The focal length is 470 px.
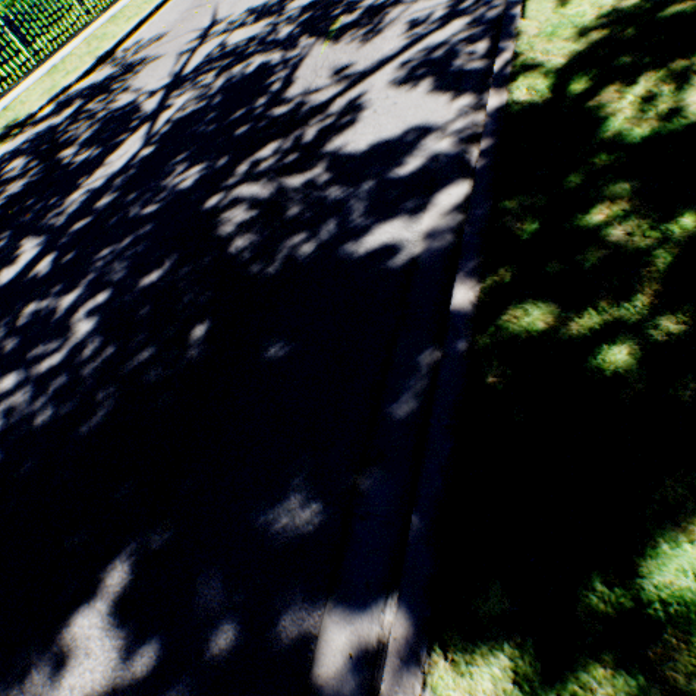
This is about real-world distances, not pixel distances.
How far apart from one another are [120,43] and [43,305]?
8.91 metres

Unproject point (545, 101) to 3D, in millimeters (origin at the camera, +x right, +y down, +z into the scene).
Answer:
(1595, -1993, 3619)

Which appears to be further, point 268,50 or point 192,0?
point 192,0

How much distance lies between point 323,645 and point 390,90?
489 centimetres

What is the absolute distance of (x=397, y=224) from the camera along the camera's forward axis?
358cm

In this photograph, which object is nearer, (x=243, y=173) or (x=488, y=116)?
(x=488, y=116)

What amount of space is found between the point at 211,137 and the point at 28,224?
8.85ft

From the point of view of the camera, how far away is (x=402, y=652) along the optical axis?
1.99 meters

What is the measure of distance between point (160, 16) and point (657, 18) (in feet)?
37.0

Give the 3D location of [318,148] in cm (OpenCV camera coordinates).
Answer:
(-30, -205, 463)

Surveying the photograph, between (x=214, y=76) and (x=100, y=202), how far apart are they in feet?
9.35

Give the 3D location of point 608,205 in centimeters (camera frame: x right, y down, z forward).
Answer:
(162, -89, 284)

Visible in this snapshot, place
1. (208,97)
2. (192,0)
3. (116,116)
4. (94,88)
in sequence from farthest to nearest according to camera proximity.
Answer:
(192,0), (94,88), (116,116), (208,97)

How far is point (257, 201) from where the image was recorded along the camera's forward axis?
14.6ft

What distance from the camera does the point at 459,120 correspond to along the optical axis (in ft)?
13.4

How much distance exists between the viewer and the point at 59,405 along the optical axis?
3744 mm

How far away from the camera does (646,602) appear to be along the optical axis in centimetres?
180

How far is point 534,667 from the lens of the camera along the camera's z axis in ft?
5.97

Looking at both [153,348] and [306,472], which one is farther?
[153,348]

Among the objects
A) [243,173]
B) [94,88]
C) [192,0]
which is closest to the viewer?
[243,173]

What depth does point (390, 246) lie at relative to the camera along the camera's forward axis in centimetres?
348

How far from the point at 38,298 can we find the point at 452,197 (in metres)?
4.26

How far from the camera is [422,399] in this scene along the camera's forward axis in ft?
8.85
